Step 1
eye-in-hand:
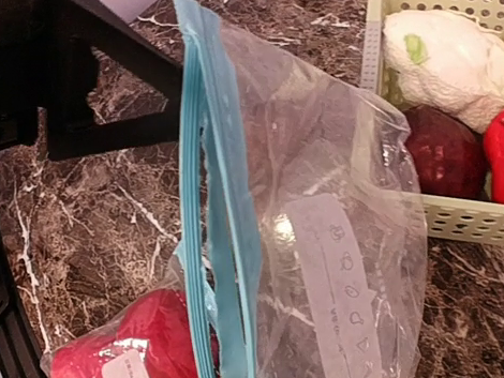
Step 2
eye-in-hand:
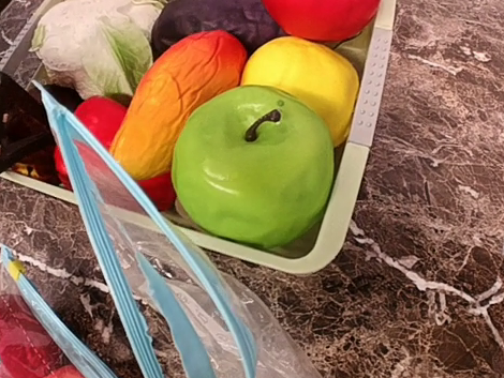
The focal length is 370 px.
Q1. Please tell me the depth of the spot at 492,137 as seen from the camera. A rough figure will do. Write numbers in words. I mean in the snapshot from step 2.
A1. twenty-three centimetres

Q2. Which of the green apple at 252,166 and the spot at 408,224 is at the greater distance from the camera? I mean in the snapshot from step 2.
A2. the spot at 408,224

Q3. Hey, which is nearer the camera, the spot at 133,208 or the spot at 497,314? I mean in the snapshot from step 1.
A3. the spot at 497,314

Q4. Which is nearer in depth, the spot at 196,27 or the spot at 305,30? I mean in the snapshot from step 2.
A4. the spot at 305,30

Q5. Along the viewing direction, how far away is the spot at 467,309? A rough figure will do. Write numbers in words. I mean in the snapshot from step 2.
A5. twenty centimetres

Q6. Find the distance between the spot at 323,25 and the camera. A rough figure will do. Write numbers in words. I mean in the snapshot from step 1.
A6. thirty-eight centimetres

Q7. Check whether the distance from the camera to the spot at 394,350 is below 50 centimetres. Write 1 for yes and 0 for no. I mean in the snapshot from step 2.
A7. 1

